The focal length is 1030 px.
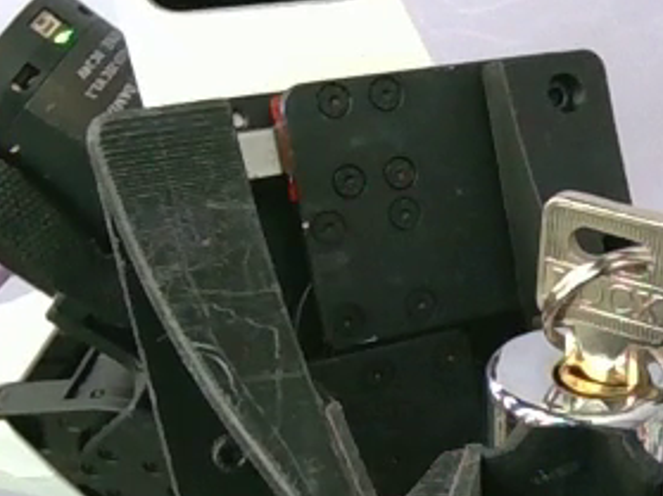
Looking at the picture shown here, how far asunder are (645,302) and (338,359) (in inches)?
3.63

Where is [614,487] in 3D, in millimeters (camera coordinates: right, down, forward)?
(34, 29, 121)

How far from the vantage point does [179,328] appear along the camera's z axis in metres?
0.172

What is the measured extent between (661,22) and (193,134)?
63.1 cm

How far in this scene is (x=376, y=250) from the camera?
200 millimetres

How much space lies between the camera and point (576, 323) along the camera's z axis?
0.401 ft

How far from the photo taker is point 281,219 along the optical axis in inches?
7.92

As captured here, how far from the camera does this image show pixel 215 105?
18.4 cm

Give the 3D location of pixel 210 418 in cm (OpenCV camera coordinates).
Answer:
(-2.0, 3.0, 18.7)

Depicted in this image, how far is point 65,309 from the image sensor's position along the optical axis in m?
0.302

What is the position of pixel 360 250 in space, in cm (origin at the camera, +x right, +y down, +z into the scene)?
(0.6, 0.1, 20.0)

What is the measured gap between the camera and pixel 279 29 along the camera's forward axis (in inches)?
8.41

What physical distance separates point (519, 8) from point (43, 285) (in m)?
0.501

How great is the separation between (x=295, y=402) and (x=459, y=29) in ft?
1.950

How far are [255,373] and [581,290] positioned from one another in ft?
0.214

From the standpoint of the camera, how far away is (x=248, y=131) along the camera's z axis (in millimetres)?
198

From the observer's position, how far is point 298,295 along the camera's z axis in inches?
7.89

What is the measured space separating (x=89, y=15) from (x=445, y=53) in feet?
1.567
